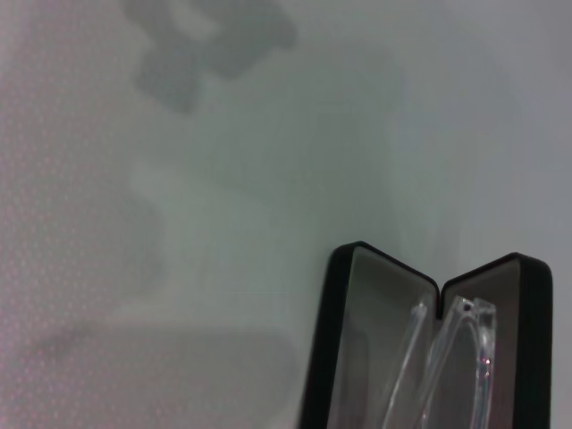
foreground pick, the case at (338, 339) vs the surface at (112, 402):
The surface at (112, 402).
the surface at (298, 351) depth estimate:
23.5 centimetres.
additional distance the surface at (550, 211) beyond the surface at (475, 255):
8.2 centimetres.
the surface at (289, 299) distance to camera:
23.9 centimetres.
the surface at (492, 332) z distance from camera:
22.3 centimetres.
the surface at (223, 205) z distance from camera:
22.8 centimetres.
